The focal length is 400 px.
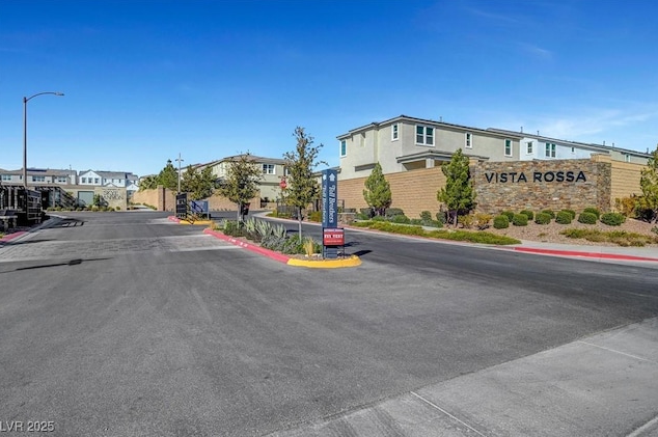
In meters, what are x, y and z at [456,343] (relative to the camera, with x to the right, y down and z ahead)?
(1.79, 1.75, 5.63)

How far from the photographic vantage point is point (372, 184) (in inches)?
1305

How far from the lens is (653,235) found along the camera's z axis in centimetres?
1928

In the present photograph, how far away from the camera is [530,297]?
8332mm

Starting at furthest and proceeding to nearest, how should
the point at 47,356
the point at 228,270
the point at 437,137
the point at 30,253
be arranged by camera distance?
the point at 437,137 → the point at 30,253 → the point at 228,270 → the point at 47,356

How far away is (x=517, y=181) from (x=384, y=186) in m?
10.3

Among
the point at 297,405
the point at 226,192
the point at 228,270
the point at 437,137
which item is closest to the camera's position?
the point at 297,405

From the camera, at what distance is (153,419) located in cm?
361

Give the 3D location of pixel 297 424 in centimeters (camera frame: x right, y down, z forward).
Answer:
(-28, 183, 357)

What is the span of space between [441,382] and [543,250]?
14.4m

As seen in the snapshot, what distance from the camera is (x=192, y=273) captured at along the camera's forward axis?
35.9 ft

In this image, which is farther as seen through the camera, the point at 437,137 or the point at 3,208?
the point at 437,137

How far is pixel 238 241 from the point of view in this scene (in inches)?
723

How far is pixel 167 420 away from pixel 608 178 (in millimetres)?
27141

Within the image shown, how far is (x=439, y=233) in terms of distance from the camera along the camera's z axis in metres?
21.9

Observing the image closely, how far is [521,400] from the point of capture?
13.2ft

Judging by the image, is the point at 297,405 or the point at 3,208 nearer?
the point at 297,405

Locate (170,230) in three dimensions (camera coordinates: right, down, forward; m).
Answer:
(-10.02, 0.79, 25.32)

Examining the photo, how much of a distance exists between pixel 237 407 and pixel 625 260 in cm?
1570

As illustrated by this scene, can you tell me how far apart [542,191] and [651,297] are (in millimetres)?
17185

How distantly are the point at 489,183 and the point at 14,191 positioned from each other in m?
30.7

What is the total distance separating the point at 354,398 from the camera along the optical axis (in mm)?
4028

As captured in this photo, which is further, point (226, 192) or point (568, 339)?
point (226, 192)
